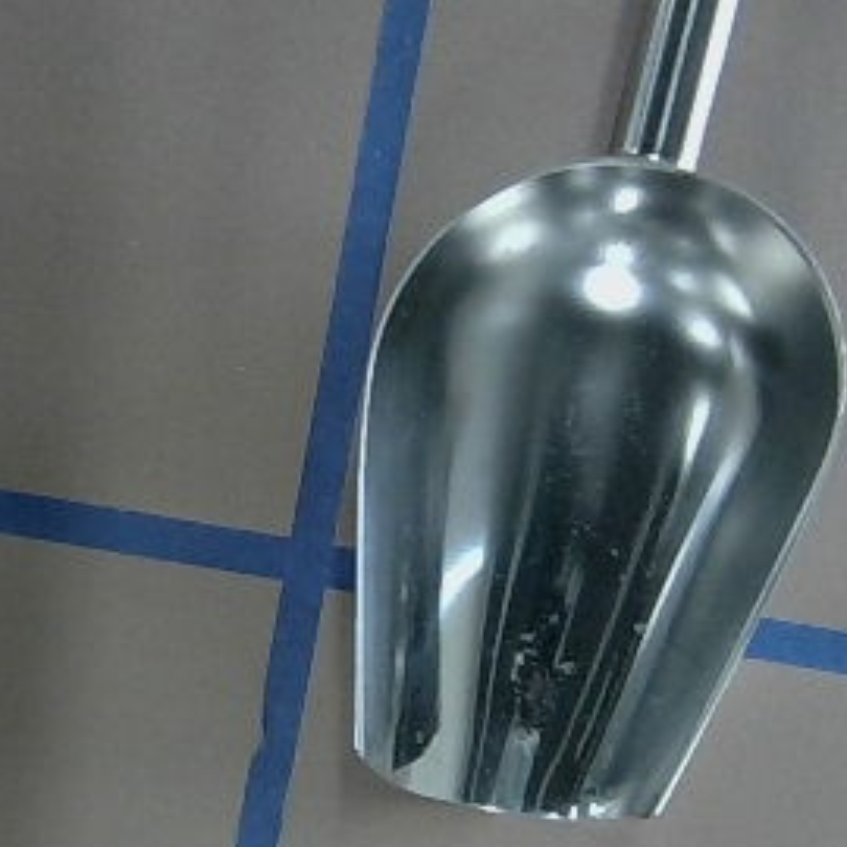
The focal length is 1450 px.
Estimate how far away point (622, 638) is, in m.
0.311
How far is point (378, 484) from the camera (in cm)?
31.1
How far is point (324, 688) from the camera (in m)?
0.335
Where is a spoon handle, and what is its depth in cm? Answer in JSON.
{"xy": [679, 23], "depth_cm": 28.5}
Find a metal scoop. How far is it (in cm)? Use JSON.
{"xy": [603, 406], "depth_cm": 30.2}
